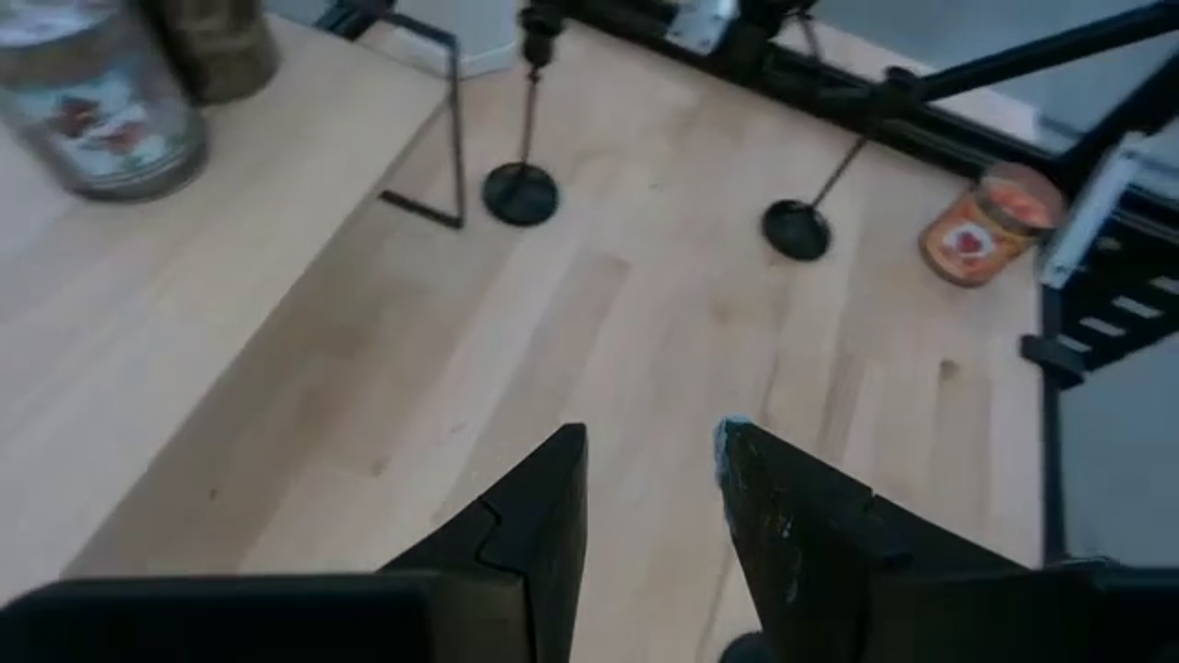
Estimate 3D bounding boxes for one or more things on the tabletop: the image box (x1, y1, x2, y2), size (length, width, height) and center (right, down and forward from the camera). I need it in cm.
black round base stand: [483, 162, 560, 227]; [6.5, 6.1, 1.7]; [-6.1, -12.1, 52.6] cm

